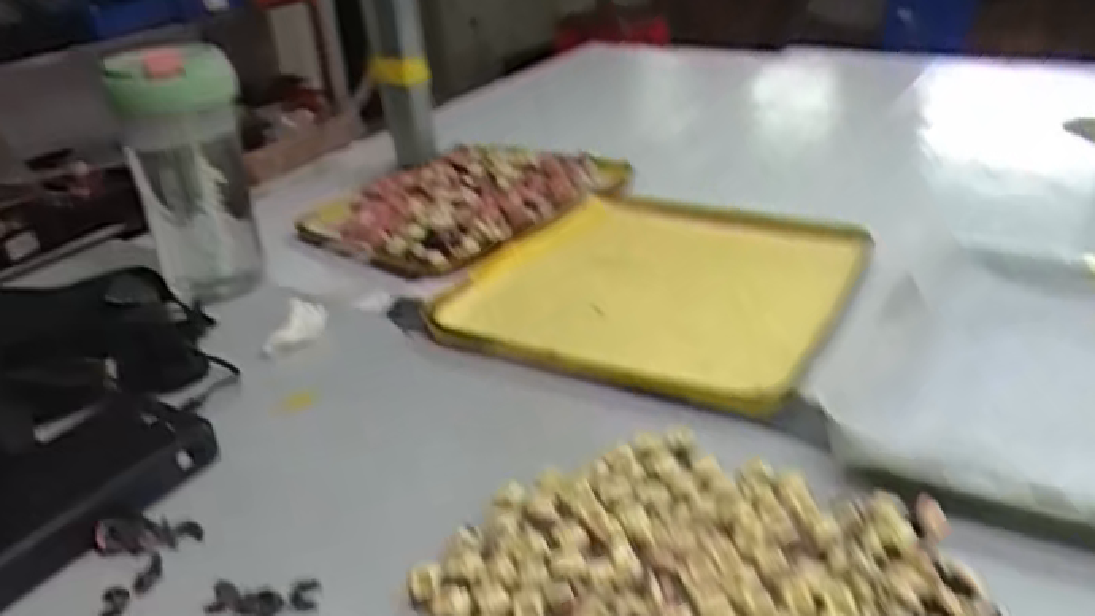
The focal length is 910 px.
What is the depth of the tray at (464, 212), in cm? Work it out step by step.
Edges: (296, 230), (631, 168)
Real span ≈ 29.2 cm
Span in pixels = √((631 − 296)² + (230 − 168)²) = 341 px
Depth = focal length × real span ÷ span in pixels = 910 × 29.2 ÷ 341 = 77.9 cm
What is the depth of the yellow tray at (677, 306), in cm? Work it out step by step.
Edges: (451, 289), (829, 337)
Real span ≈ 26.0 cm
Span in pixels = √((829 − 451)² + (337 − 289)²) = 381 px
Depth = focal length × real span ÷ span in pixels = 910 × 26.0 ÷ 381 = 62.1 cm
